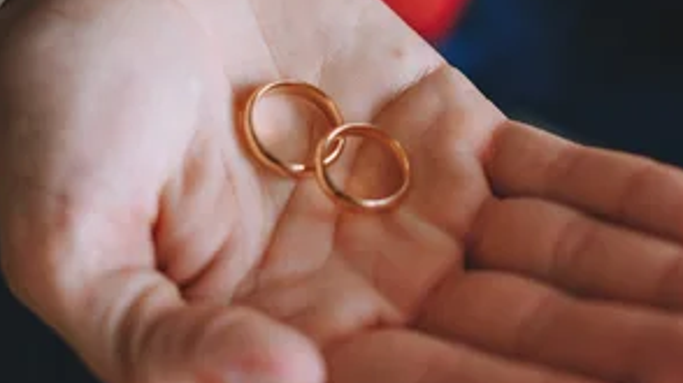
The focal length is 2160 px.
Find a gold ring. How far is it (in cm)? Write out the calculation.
Position in the image: (307, 98)
Endpoints: (254, 156), (328, 96)
Size in the image = sqrt((328 - 254)**2 + (156 - 96)**2) = 95 px
Real size ~ 2.1 cm
Depth = focal length * real size / size in the image = 2160 * 2.1 / 95 = 47.7 cm
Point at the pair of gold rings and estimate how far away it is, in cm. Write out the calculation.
Position in the image: (326, 147)
Endpoints: (245, 103), (407, 193)
Size in the image = sqrt((407 - 245)**2 + (193 - 103)**2) = 185 px
Real size ~ 3.9 cm
Depth = focal length * real size / size in the image = 2160 * 3.9 / 185 = 45.5 cm
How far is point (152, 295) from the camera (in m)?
0.415
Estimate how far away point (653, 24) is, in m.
0.578
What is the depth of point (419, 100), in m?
0.461
